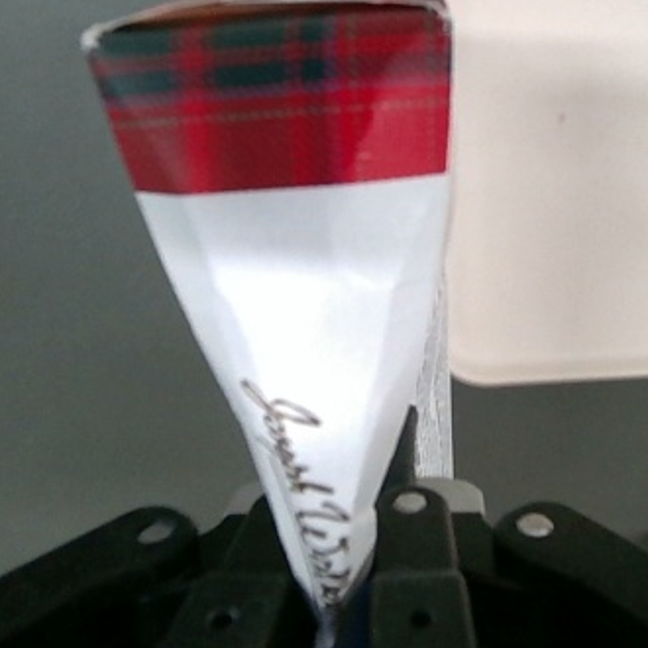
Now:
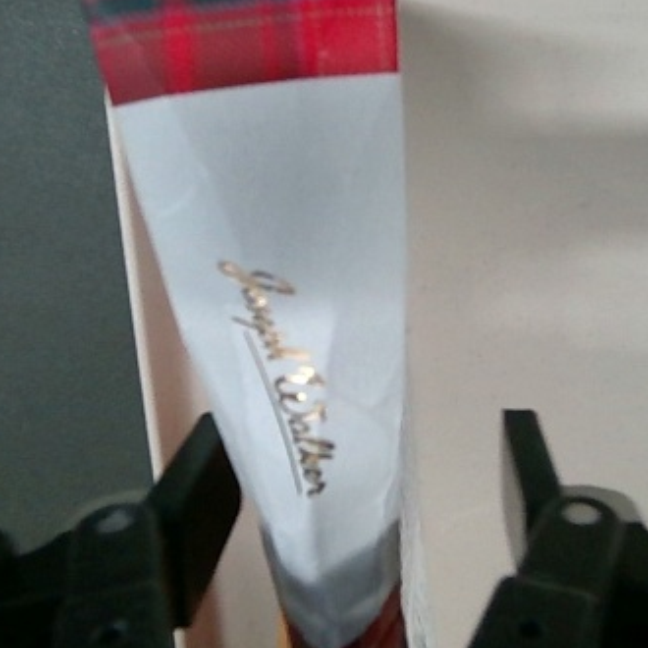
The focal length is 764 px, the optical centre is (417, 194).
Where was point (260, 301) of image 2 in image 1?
moved
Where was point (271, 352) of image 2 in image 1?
moved
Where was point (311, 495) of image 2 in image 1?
moved
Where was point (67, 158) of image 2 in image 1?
hidden
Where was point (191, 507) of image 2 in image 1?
on the gripper
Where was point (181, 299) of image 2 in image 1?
moved
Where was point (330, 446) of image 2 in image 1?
moved
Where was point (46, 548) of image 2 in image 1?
on the gripper
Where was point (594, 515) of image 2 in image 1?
on the gripper
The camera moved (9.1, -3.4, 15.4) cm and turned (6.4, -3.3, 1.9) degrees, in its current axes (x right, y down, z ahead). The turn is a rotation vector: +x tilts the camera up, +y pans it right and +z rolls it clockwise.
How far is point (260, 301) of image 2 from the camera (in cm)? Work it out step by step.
Same point in image 1: it moved, so can't triangulate
Depth by eye ≈ 9.5 cm
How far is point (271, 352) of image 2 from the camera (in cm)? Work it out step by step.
Same point in image 1: it moved, so can't triangulate
Depth by eye ≈ 9.6 cm
